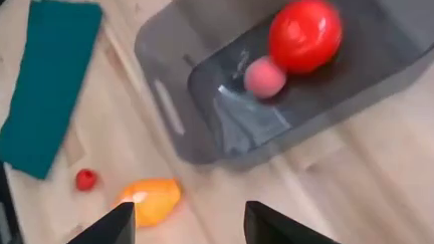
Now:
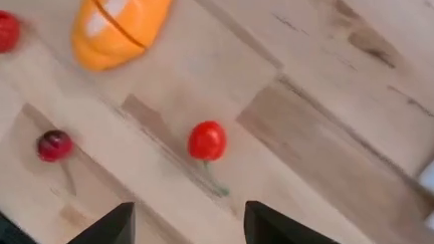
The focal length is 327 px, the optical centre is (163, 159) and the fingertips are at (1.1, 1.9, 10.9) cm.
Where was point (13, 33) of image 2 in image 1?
[90, 184]
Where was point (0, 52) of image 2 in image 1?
[80, 190]
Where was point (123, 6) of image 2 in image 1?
[142, 199]
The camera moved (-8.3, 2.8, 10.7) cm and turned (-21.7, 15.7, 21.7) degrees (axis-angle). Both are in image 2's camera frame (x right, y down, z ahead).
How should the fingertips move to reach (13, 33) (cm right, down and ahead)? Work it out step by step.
Same point in image 1: (90, 184)
Lens distortion: small
Without the rotation = (90, 184) rotated by (21.7, -15.7, -21.7) degrees = (-23, 104)
Disparity in y = 104 − 33 = 71 px
Pixels from centre = 104 − 159 = -55 px
Depth = (focal length × move down − pixels from centre × move ahead) / disparity = (327 × 2.8 − (-55) × 10.7) / 71 = (915.6 − (-588.5)) / 71 = 1504.1 / 71 = 21.2 cm
Right of the camera = (x − centre x) × depth / focal length = (13 − 163) × 21.2 / 327 = -9.7 cm
Down from the camera = (y − centre y) × depth / focal length = (33 − 159) × 21.2 / 327 = -8.2 cm
Offset = (right, down, depth) − fingertips = (-9.7, -8.2, 21.2) − (1.1, 1.9, 10.9) = (-10.8, -10.1, 10.3) cm
Between the fingers? no
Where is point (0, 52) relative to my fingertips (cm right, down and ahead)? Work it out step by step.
Same point in image 1: (80, 190)
Lens distortion: small
Without the rotation = (80, 190) rotated by (21.7, -15.7, -21.7) degrees = (-31, 114)
Disparity in y = 114 − 52 = 62 px
Pixels from centre = 114 − 159 = -45 px
Depth = (focal length × move down − pixels from centre × move ahead) / disparity = (327 × 2.8 − (-45) × 10.7) / 62 = (915.6 − (-481.5)) / 62 = 1397.1 / 62 = 22.5 cm
Right of the camera ≈ -11.3 cm
Down from the camera ≈ -7.5 cm
Offset = (right, down, depth) − fingertips = (-11.3, -7.5, 22.5) − (1.1, 1.9, 10.9) = (-12.4, -9.4, 11.6) cm
Between the fingers? no
